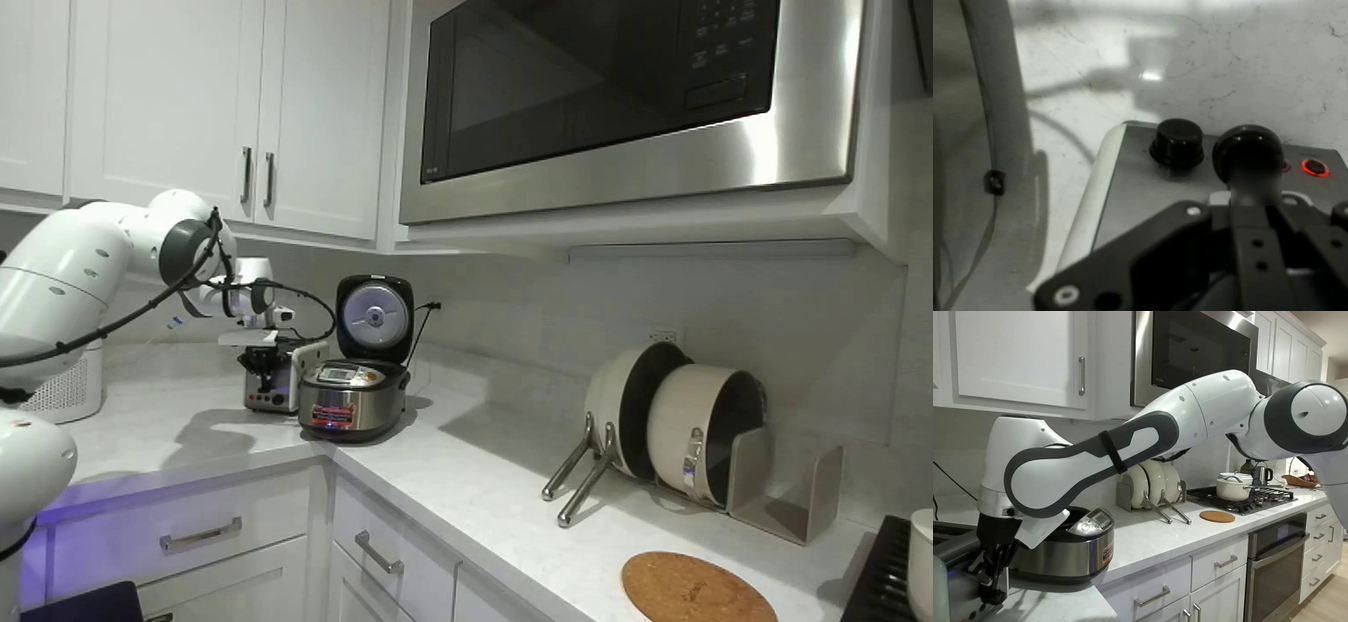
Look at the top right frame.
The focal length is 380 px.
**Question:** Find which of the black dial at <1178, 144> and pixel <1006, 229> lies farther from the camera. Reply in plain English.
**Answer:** Between pixel <1006, 229> and the black dial at <1178, 144>, the one that lies farther from the camera is pixel <1006, 229>.

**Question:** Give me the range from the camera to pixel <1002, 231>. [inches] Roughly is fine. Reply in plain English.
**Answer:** The camera is separated from pixel <1002, 231> by 13 inches.

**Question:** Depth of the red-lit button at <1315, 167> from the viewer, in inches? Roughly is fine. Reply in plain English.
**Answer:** In this image, the depth of the red-lit button at <1315, 167> is roughly 8 inches.

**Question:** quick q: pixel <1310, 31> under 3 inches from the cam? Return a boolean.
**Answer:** False

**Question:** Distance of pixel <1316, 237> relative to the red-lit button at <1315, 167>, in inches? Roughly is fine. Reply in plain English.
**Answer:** The distance of the red-lit button at <1315, 167> from pixel <1316, 237> is about 5 inches.

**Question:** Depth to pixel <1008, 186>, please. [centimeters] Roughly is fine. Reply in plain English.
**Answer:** The distance from the camera to pixel <1008, 186> is 30 centimeters.

